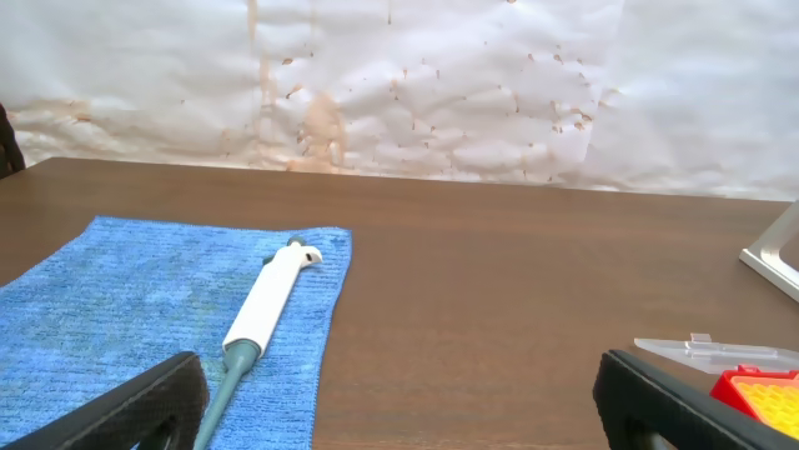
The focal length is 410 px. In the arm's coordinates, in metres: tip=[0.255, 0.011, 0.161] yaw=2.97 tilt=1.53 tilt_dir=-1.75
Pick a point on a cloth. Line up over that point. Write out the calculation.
Cloth: pixel (114, 314)
Where the gripper would land: below the image
Gap right in the image ≈ -0.232 m
Gap up in the image ≈ 0.175 m
Image right, in the arm's axes = (cos(yaw), sin(yaw)) = (cos(2.97), sin(2.97)) = (-0.985, 0.171)
Image up, in the arm's axes = (-sin(yaw), cos(yaw)) = (-0.171, -0.985)
Move = gap right * image right + gap up * image up = -0.232 * (-0.985, 0.171) + 0.175 * (-0.171, -0.985) = (0.199, -0.212) m
Goal = tip + move = (0.255, 0.011) + (0.199, -0.212) = (0.454, -0.201) m
Distance to move = sqrt(0.199^2 + (-0.212)^2) = 0.291 m
Lined up before the move (within 0.02 m)? 0.291 >= 0.02, so no
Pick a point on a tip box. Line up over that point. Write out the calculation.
Tip box: pixel (755, 388)
Where the gripper would land: below the image
Gap right in the image ≈ 0.215 m
Gap up in the image ≈ 0.105 m
Image right, in the arm's axes = (cos(yaw), sin(yaw)) = (cos(2.97), sin(2.97)) = (-0.985, 0.171)
Image up, in the arm's axes = (-sin(yaw), cos(yaw)) = (-0.171, -0.985)
Move = gap right * image right + gap up * image up = 0.215 * (-0.985, 0.171) + 0.105 * (-0.171, -0.985) = (-0.230, -0.067) m
Goal = tip + move = (0.255, 0.011) + (-0.230, -0.067) = (0.025, -0.056) m
Distance to move = sqrt((-0.230)^2 + (-0.067)^2) = 0.240 m
Lined up before the move (within 0.02 m)? 0.240 >= 0.02, so no
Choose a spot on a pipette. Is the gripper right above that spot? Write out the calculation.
Pipette: pixel (260, 326)
Where the gripper would land: below the image
Gap right in the image ≈ -0.102 m
Gap up in the image ≈ 0.160 m
Image right, in the arm's axes = (cos(yaw), sin(yaw)) = (cos(2.97), sin(2.97)) = (-0.985, 0.171)
Image up, in the arm's axes = (-sin(yaw), cos(yaw)) = (-0.171, -0.985)
Move = gap right * image right + gap up * image up = -0.102 * (-0.985, 0.171) + 0.160 * (-0.171, -0.985) = (0.073, -0.175) m
Goal = tip + move = (0.255, 0.011) + (0.073, -0.175) = (0.328, -0.164) m
Distance to move = sqrt(0.073^2 + (-0.175)^2) = 0.190 m
Lined up (within 0.02 m)? 0.190 >= 0.02, so no
